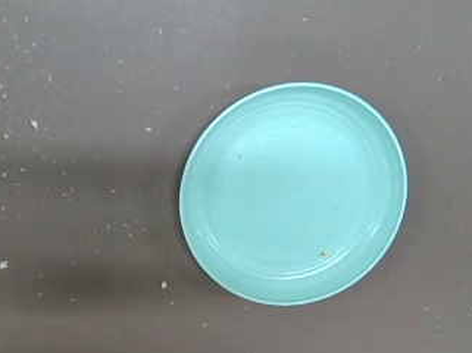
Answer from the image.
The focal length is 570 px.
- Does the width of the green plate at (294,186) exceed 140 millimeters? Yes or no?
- Yes.
